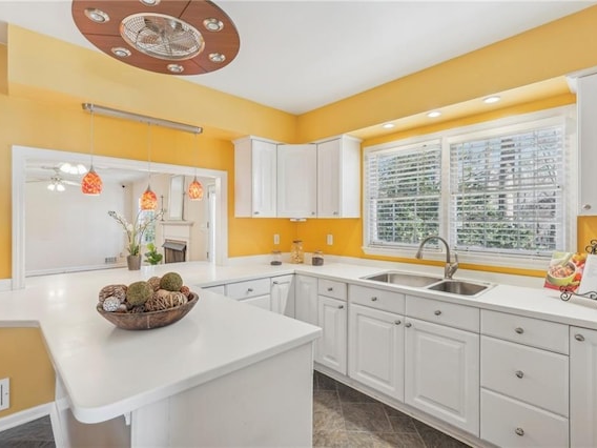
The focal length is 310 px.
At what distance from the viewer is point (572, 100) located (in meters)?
2.12

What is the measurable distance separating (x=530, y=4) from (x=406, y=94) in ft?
3.09

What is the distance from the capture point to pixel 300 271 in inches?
118

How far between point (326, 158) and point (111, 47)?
226cm

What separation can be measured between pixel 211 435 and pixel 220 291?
5.35ft

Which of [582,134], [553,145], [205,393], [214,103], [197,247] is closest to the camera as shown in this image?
[205,393]

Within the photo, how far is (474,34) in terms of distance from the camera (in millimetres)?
2091

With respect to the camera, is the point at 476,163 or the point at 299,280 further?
the point at 299,280

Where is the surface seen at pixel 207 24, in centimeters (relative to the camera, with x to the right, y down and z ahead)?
(-32, -70, 107)

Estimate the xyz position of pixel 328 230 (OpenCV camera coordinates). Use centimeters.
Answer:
(34, 8, 361)

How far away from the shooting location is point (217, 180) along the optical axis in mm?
3357

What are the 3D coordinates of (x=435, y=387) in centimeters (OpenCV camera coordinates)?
(91, 109, 209)

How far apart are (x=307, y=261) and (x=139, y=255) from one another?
1814 mm

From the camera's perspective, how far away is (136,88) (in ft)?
7.80

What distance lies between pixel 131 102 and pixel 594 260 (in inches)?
128

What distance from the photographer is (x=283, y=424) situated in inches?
45.7

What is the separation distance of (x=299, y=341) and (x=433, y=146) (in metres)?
2.30

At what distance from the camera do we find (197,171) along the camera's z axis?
10.3ft

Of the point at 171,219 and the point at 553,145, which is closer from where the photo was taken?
the point at 553,145

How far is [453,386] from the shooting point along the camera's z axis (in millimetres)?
2007

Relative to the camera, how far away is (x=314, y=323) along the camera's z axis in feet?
9.37

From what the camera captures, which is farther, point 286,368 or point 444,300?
point 444,300

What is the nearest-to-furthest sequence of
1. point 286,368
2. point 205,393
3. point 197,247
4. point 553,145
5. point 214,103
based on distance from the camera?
1. point 205,393
2. point 286,368
3. point 553,145
4. point 214,103
5. point 197,247
